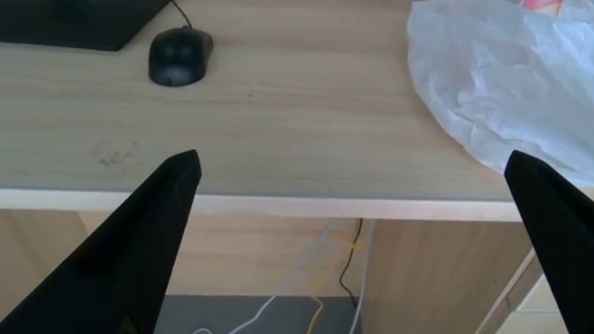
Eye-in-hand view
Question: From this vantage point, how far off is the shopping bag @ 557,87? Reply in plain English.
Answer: Looks like 233 mm.

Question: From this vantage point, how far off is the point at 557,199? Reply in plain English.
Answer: Looks like 99 mm.

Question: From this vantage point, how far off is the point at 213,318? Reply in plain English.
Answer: Looks like 1084 mm.

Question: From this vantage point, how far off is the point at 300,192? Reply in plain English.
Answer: Looks like 260 mm.

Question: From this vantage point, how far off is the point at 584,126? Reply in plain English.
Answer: Looks like 225 mm.

